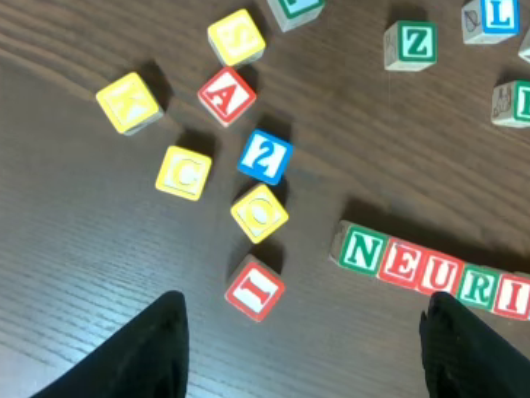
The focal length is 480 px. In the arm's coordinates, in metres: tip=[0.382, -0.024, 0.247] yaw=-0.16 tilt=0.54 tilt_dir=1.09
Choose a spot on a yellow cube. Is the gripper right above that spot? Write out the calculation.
Yellow cube: at (258, 212)
Going straight down, the gripper lands at: (237, 222)
Offset right in the image ≈ 0.014 m
Offset up in the image ≈ 0.006 m
Image right, in the arm's axes = (cos(yaw), sin(yaw)) = (cos(-0.16), sin(-0.16)) = (0.987, -0.159)
Image up, in the arm's axes = (-sin(yaw), cos(yaw)) = (0.159, 0.987)
Move = offset right × image right + offset up × image up = 0.014 × (0.987, -0.159) + 0.006 × (0.159, 0.987) = (0.015, 0.004) m
New position = tip + move = (0.382, -0.024) + (0.015, 0.004) = (0.397, -0.020) m
Length of the move = √(0.015² + 0.004²) = 0.016 m
Lined up (within 0.02 m)? 0.016 < 0.02, so yes
